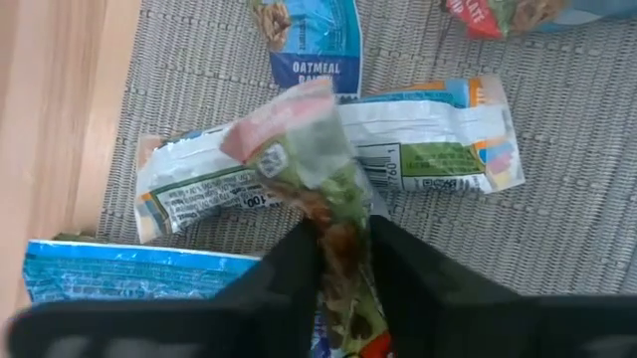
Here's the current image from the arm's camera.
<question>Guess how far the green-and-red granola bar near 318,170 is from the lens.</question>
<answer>8.5 cm</answer>
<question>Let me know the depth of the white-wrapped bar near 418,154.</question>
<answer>9.8 cm</answer>
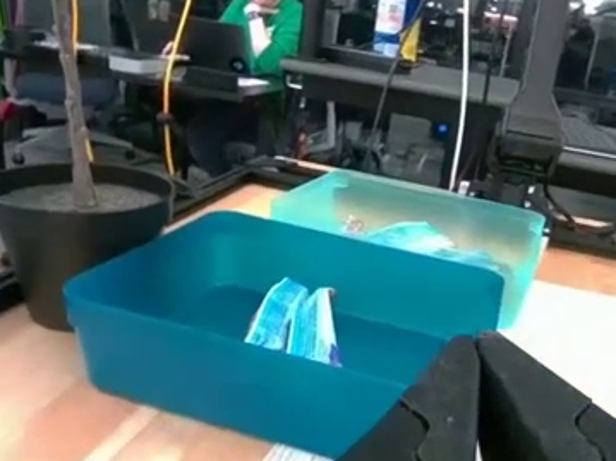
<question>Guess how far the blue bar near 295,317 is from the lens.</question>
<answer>41.9 cm</answer>
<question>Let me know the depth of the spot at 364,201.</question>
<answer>69.1 cm</answer>
